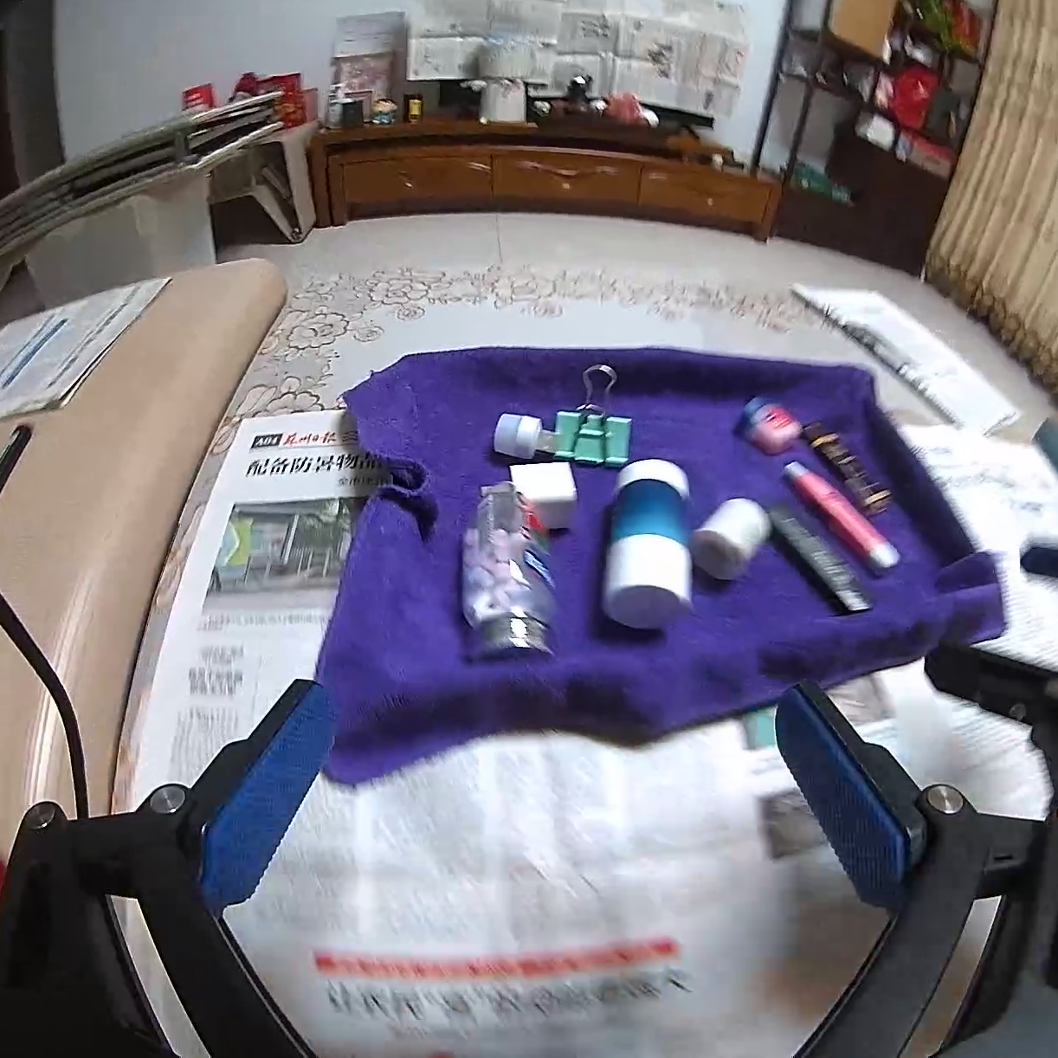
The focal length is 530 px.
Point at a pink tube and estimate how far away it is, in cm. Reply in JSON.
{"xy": [855, 532], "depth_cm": 27.3}
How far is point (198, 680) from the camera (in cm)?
19.8
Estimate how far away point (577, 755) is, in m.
0.201
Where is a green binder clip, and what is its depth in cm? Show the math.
Position in the image: (586, 435)
Edges: (557, 412), (625, 417)
Span in the image = √((625 - 557)² + (417 - 412)²) = 68 px
True span ≈ 3.9 cm
Depth = focal length × true span / span in the image = 530 × 3.9 / 68 = 30.4 cm
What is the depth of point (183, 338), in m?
0.299
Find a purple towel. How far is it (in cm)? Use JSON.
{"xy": [398, 676], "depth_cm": 17.7}
